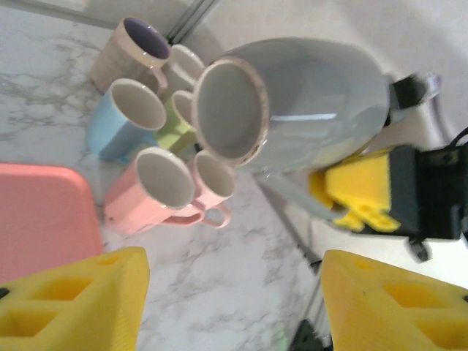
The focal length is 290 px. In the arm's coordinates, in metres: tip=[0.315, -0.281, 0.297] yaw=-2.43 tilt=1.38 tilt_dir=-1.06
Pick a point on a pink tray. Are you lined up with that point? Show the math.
Pink tray: pixel (49, 226)
Where the gripper would land, going straight down: below the picture
Gap right in the picture ≈ -0.025 m
Gap up in the picture ≈ 0.135 m
Picture right, in the arm's axes = (cos(yaw), sin(yaw)) = (cos(-2.43), sin(-2.43)) = (-0.757, -0.653)
Picture up, in the arm's axes = (-sin(yaw), cos(yaw)) = (0.653, -0.757)
Move = gap right × picture right + gap up × picture up = -0.025 × (-0.757, -0.653) + 0.135 × (0.653, -0.757) = (0.107, -0.086) m
New position = tip + move = (0.315, -0.281) + (0.107, -0.086) = (0.422, -0.367) m
Length of the move = √(0.107² + (-0.086)²) = 0.137 m
Lined up (within 0.02 m)? 0.137 ≥ 0.02, so no
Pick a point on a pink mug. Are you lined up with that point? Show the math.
Pink mug: pixel (213, 177)
Where the gripper would land, going straight down: below the picture
Gap right in the picture ≈ 0.138 m
Gap up in the picture ≈ 0.265 m
Picture right, in the arm's axes = (cos(yaw), sin(yaw)) = (cos(-2.43), sin(-2.43)) = (-0.757, -0.653)
Picture up, in the arm's axes = (-sin(yaw), cos(yaw)) = (0.653, -0.757)
Move = gap right × picture right + gap up × picture up = 0.138 × (-0.757, -0.653) + 0.265 × (0.653, -0.757) = (0.069, -0.291) m
New position = tip + move = (0.315, -0.281) + (0.069, -0.291) = (0.384, -0.572) m
Length of the move = √(0.069² + (-0.291)²) = 0.299 m
Lined up (within 0.02 m)? 0.299 ≥ 0.02, so no
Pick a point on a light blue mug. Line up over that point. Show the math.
Light blue mug: pixel (107, 138)
Where the gripper would land, going straight down: below the picture
Gap right in the picture ≈ -0.020 m
Gap up in the picture ≈ 0.251 m
Picture right, in the arm's axes = (cos(yaw), sin(yaw)) = (cos(-2.43), sin(-2.43)) = (-0.757, -0.653)
Picture up, in the arm's axes = (-sin(yaw), cos(yaw)) = (0.653, -0.757)
Move = gap right × picture right + gap up × picture up = -0.020 × (-0.757, -0.653) + 0.251 × (0.653, -0.757) = (0.179, -0.177) m
New position = tip + move = (0.315, -0.281) + (0.179, -0.177) = (0.494, -0.458) m
Length of the move = √(0.179² + (-0.177)²) = 0.252 m
Already lined up (within 0.02 m)? 0.252 ≥ 0.02, so no
